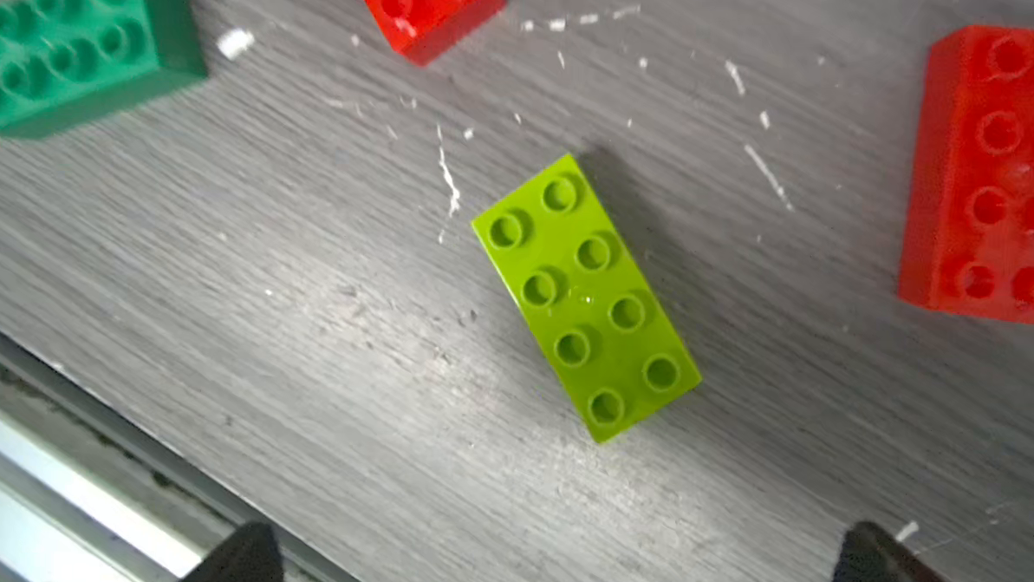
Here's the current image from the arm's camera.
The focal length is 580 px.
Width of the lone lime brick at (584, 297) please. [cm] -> around 3.1 cm
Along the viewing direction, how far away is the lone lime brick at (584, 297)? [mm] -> around 147 mm
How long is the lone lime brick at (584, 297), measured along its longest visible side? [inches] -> around 2.5 in
